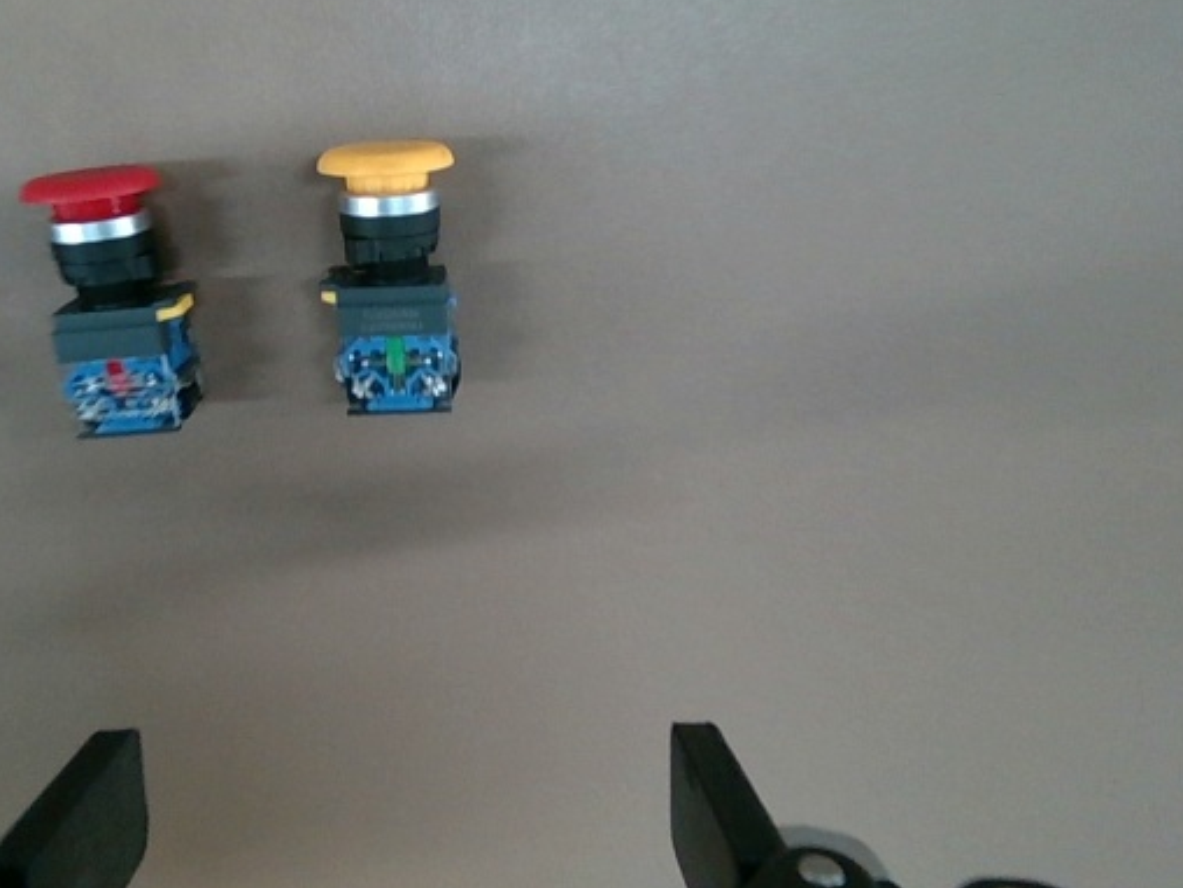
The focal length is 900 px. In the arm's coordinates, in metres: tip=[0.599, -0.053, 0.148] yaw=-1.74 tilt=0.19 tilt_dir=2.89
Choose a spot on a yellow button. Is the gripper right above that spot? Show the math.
Yellow button: at (387, 280)
Going straight down, the gripper lands at: (437, 449)
Gap right in the picture ≈ -0.014 m
Gap up in the picture ≈ 0.063 m
Picture right, in the arm's axes = (cos(yaw), sin(yaw)) = (cos(-1.74), sin(-1.74)) = (-0.168, -0.986)
Picture up, in the arm's axes = (-sin(yaw), cos(yaw)) = (0.986, -0.168)
Move = gap right × picture right + gap up × picture up = -0.014 × (-0.168, -0.986) + 0.063 × (0.986, -0.168) = (0.064, 0.003) m
Goal = tip + move = (0.599, -0.053) + (0.064, 0.003) = (0.663, -0.050) m
Length of the move = √(0.064² + 0.003²) = 0.064 m
Lined up (within 0.02 m)? 0.064 ≥ 0.02, so no
